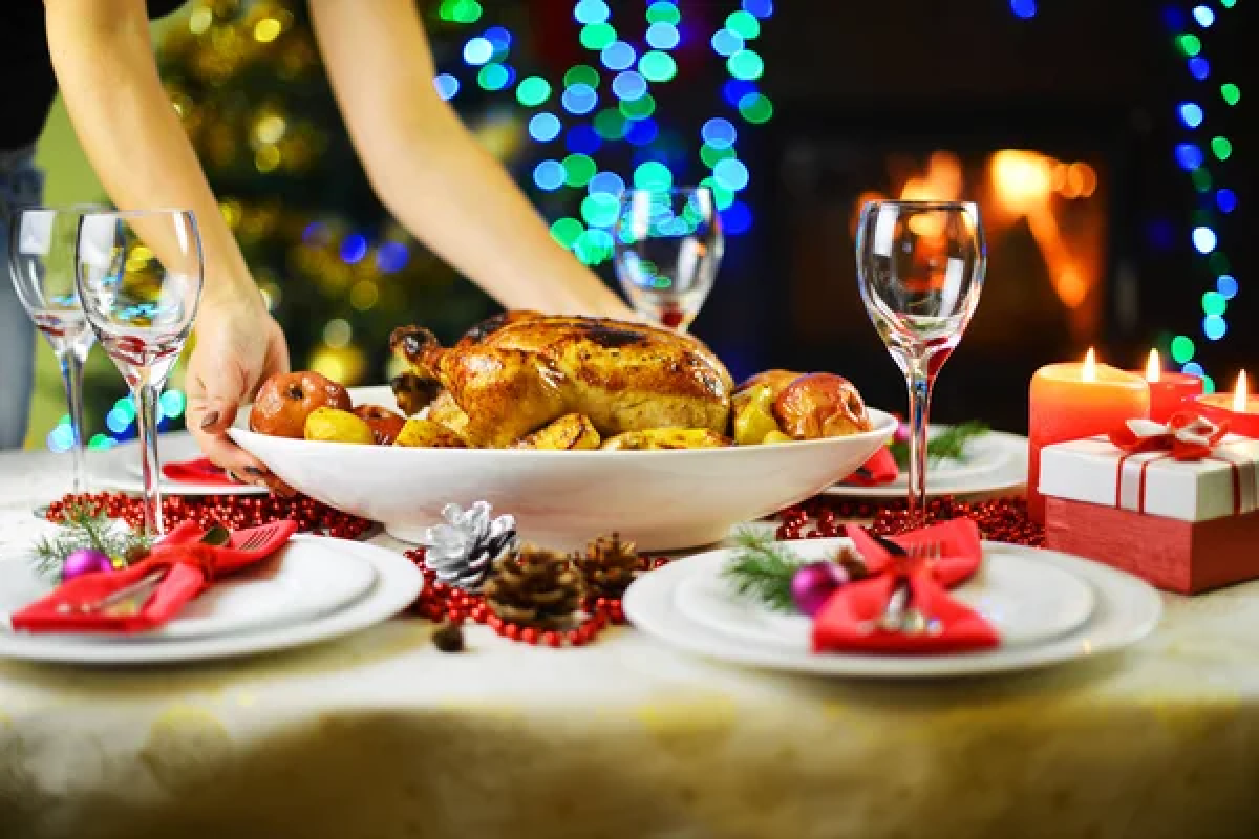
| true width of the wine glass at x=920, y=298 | 0.2 ft |
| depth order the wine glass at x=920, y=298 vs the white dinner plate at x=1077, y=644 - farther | the wine glass |
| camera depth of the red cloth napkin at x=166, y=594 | 3.6 ft |
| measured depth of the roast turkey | 4.3 ft |
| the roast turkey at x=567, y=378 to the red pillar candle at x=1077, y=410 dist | 1.0 ft |
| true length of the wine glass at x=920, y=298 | 0.6 ft |
